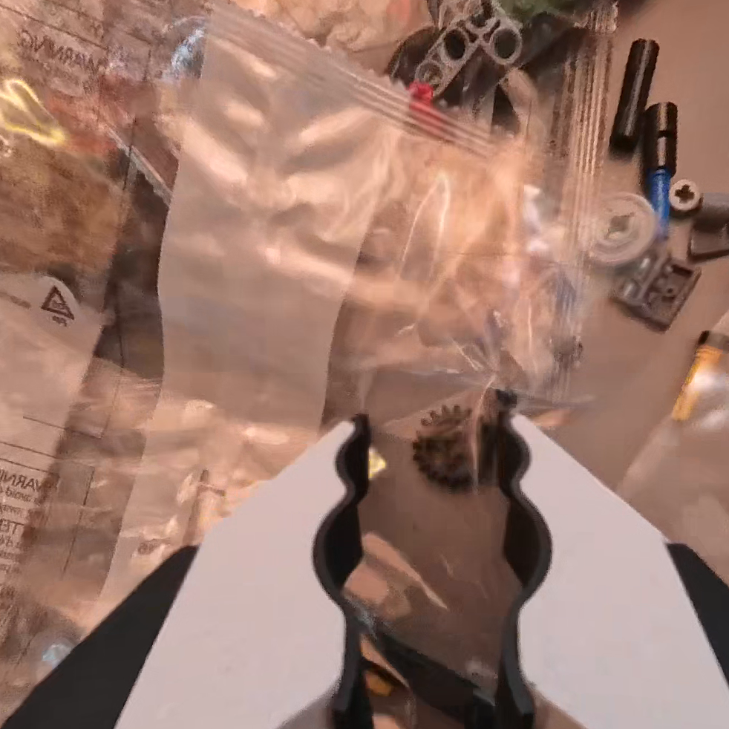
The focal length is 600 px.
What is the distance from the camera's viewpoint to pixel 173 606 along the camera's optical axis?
0.081 m

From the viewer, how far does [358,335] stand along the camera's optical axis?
144mm

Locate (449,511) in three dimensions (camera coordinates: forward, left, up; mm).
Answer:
(145, -22, -38)

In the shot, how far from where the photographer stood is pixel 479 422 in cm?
14.6

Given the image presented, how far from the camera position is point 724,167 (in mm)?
152

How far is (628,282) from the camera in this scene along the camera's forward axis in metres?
0.149

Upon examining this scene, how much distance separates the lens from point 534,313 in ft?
0.488

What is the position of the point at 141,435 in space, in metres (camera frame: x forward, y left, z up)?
(0.152, 0.053, -0.019)

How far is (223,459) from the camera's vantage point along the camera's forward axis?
0.486 ft

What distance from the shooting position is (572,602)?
7.5 cm

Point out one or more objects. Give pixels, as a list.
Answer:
- clear plastic bag (339, 234)
